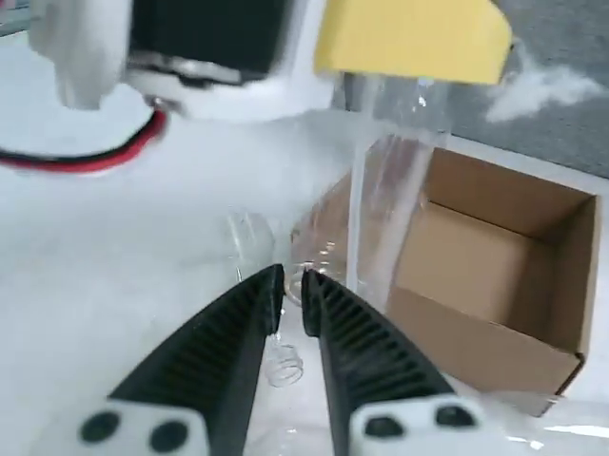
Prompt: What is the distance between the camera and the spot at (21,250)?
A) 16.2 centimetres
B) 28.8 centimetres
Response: B

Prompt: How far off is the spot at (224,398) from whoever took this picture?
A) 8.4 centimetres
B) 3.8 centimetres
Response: A

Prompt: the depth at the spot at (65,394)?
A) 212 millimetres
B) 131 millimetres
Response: A

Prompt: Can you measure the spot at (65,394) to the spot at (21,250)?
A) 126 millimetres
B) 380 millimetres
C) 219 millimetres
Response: A

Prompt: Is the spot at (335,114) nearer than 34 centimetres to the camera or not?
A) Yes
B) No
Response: B

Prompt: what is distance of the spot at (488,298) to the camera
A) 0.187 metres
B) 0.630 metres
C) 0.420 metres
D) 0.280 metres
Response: D

